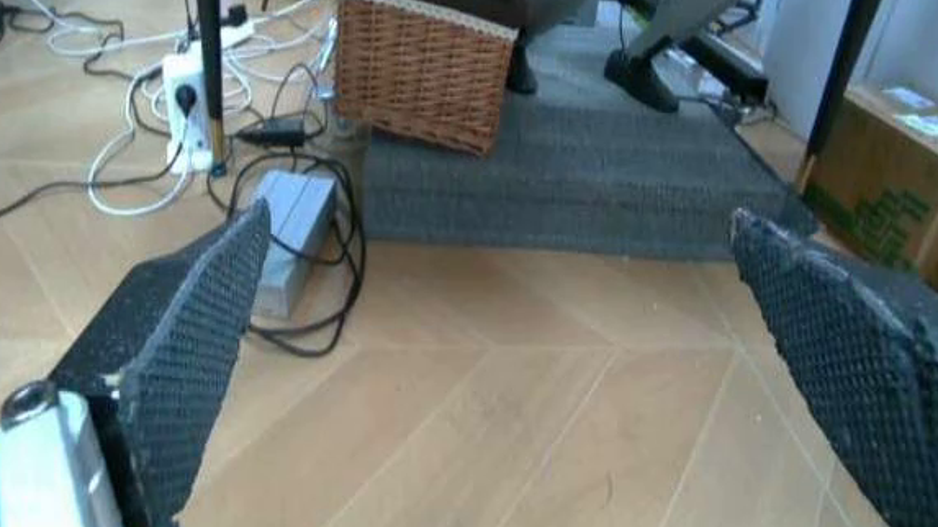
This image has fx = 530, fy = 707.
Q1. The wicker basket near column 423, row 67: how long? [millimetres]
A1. 286 millimetres or so.

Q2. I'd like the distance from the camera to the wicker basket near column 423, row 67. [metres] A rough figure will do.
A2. About 0.91 metres.

